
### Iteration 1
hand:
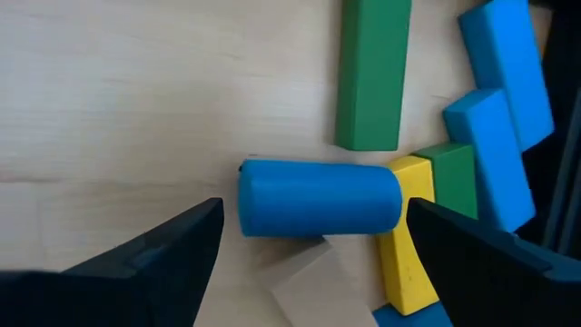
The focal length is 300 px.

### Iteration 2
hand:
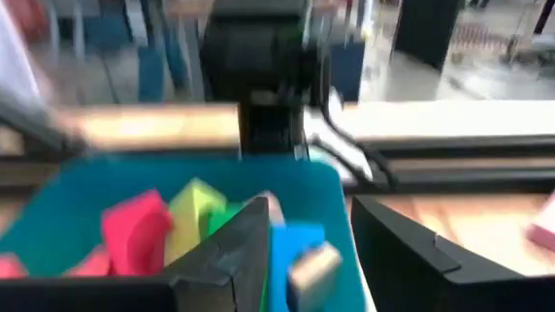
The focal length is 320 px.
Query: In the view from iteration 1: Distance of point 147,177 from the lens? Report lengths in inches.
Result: Approximately 4.6 inches
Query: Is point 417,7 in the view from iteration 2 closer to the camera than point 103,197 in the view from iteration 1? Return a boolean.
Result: False
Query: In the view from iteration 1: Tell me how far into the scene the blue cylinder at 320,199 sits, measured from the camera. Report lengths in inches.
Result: Approximately 4.3 inches
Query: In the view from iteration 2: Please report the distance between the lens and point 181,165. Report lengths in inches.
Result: Approximately 8.7 inches
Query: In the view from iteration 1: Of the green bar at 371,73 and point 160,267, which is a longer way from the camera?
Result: The green bar at 371,73
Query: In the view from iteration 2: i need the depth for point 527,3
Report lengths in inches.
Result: Approximately 151.6 inches
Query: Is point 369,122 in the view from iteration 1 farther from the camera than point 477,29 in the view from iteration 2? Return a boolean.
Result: False
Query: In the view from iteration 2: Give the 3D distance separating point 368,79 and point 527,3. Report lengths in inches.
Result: Approximately 107.7 inches
